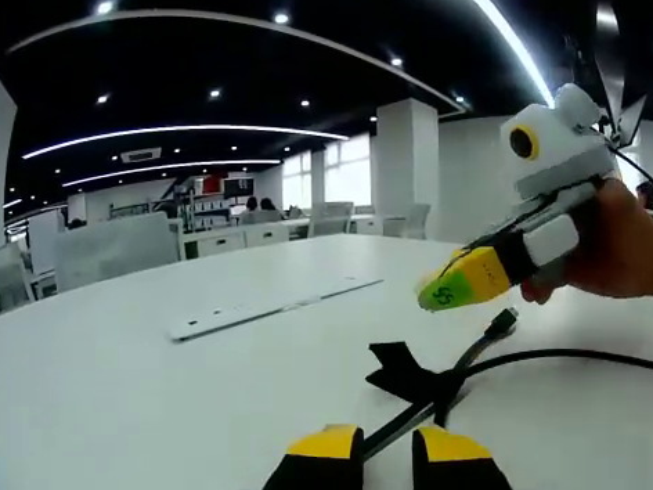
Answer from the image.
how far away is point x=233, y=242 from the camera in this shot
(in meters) Approximately 2.18 m.
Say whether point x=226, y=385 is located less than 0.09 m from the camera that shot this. No.
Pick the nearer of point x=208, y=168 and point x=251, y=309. Point x=251, y=309.
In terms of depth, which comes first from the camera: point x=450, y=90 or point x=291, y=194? Point x=450, y=90.
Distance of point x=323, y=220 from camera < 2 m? No.
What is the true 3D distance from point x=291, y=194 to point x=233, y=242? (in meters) Approximately 4.15 m.
